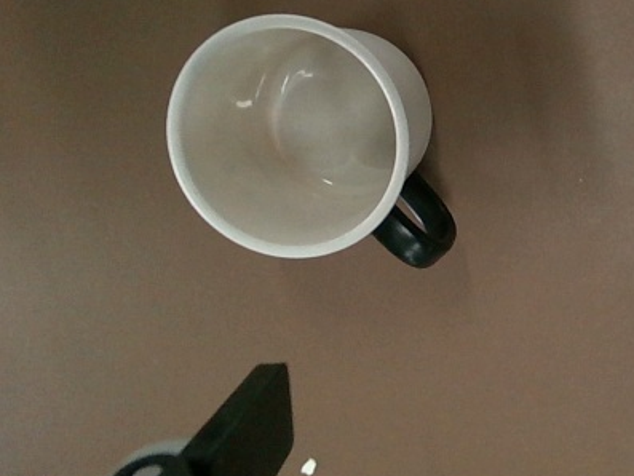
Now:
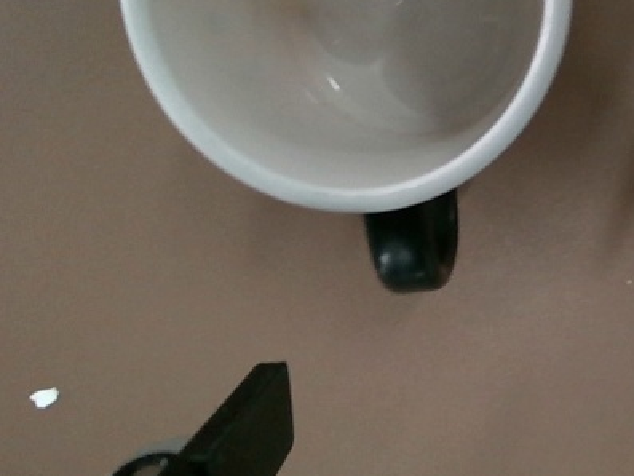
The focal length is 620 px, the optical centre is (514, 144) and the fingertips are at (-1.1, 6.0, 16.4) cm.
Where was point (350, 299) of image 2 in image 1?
[434, 300]
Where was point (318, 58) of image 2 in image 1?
[316, 174]
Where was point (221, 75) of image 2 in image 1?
[266, 216]
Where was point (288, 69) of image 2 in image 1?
[303, 190]
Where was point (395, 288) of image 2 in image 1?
[425, 265]
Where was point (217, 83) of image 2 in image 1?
[267, 220]
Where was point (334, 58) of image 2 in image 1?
[325, 169]
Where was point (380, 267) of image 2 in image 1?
[408, 259]
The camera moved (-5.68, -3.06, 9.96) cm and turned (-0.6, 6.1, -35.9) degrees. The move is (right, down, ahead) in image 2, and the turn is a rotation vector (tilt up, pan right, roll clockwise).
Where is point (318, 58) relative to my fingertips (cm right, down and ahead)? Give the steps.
In image 1: (316, 174)
Lens distortion: small
Corrected for the turn = (316, 174) rotated by (0.6, -6.1, 35.9) degrees = (268, 22)
Shift in x = 268 - 318 = -50 px
Pixels from centre = 268 - 514 = -246 px
Depth = (focal length × move right - pixels from centre × move ahead) / shift = (620 × (-5.68) - (-246) × 9.96) / (-50) = (-3521.6 - (-2450.16)) / (-50) = -1071.44 / (-50) = 21.4 cm
Right of the camera = (x - centre x) × depth / focal length = (318 - 514) × 21.4 / 620 = -6.8 cm
Down from the camera = (y - centre y) × depth / focal length = (58 - 144) × 21.4 / 620 = -3.0 cm
Offset = (right, down, depth) - fingertips = (-6.8, -3.0, 21.4) - (-1.1, 6.0, 16.4) = (-5.7, -9.0, 5.0) cm
If I closed now, would that point be between the fingertips? no
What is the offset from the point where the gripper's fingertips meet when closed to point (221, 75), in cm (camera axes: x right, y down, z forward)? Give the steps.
In image 1: (266, 216)
Lens distortion: small
Corrected for the turn = (266, 216) rotated by (0.6, -6.1, 35.9) degrees = (197, 25)
Shift in y = 25 - 75 = -50 px
Pixels from centre = 25 - 144 = -119 px
Depth = (focal length × move down - pixels from centre × move ahead) / shift = (620 × (-3.06) - (-119) × 9.96) / (-50) = (-1897.2 - (-1185.24)) / (-50) = -711.96 / (-50) = 14.2 cm
Right of the camera = (x - centre x) × depth / focal length = (221 - 514) × 14.2 / 620 = -6.7 cm
Down from the camera = (y - centre y) × depth / focal length = (75 - 144) × 14.2 / 620 = -1.6 cm
Offset = (right, down, depth) - fingertips = (-6.7, -1.6, 14.2) - (-1.1, 6.0, 16.4) = (-5.6, -7.6, -2.2) cm
If I closed now, would that point be between the fingertips? no
